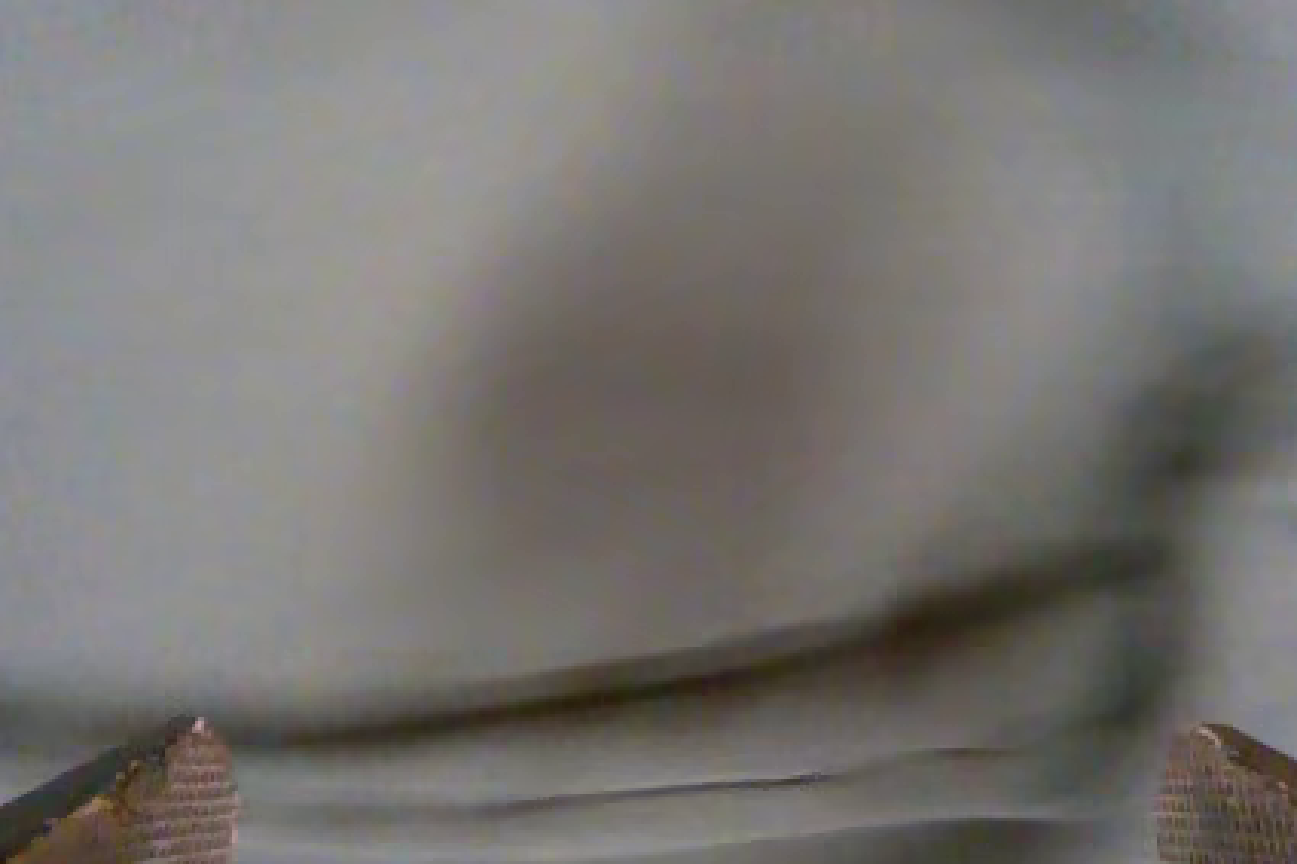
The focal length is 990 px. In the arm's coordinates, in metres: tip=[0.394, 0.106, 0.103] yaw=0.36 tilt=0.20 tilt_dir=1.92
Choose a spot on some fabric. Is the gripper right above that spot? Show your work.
Fabric: pixel (679, 349)
Spot straight below the gripper: (694, 459)
Error right in the image ≈ -0.003 m
Error up in the image ≈ 0.023 m
Image right, in the arm's axes = (cos(yaw), sin(yaw)) = (cos(0.36), sin(0.36)) = (0.936, 0.352)
Image up, in the arm's axes = (-sin(yaw), cos(yaw)) = (-0.352, 0.936)
Move = error right × image right + error up × image up = -0.003 × (0.936, 0.352) + 0.023 × (-0.352, 0.936) = (-0.011, 0.020) m
Goal = tip + move = (0.394, 0.106) + (-0.011, 0.020) = (0.383, 0.126) m
Distance to move = √((-0.011)² + 0.020²) = 0.023 m
Lined up (within 0.02 m)? 0.023 ≥ 0.02, so no
